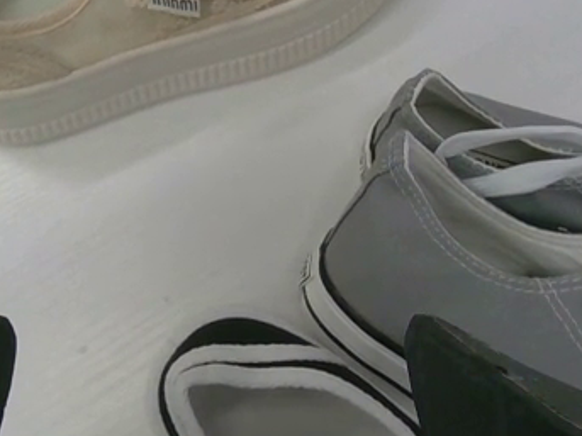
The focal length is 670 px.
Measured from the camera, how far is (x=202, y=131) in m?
0.333

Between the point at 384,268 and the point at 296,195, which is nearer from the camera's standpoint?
the point at 384,268

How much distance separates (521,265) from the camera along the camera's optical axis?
25.7 centimetres

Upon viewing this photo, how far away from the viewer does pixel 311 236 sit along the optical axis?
0.320 metres

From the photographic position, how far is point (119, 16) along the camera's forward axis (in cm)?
27.8

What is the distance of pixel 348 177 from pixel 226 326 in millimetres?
114

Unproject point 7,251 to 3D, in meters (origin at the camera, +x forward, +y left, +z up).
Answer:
(0.308, 0.137, -0.016)

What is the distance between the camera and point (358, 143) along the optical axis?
336mm

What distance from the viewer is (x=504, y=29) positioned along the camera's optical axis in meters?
0.360

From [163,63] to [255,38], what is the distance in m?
0.045

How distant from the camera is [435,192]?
0.823 ft

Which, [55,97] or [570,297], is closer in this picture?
[570,297]

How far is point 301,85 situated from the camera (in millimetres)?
344

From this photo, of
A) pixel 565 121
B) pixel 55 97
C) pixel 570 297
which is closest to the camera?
pixel 570 297

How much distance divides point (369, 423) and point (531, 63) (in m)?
0.201

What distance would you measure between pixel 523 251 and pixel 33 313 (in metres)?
0.214

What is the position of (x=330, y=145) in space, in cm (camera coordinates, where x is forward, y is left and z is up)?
(33.5, -1.9, 3.6)

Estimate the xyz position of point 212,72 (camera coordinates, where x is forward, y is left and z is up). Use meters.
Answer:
(0.328, 0.039, 0.072)

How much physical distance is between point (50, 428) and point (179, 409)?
0.106 meters

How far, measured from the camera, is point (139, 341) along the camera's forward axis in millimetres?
300

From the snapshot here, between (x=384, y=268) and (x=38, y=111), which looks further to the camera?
(x=38, y=111)

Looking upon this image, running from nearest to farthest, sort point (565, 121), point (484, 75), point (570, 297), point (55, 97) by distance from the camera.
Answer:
point (570, 297), point (55, 97), point (565, 121), point (484, 75)

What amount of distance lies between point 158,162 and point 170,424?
14.1 cm
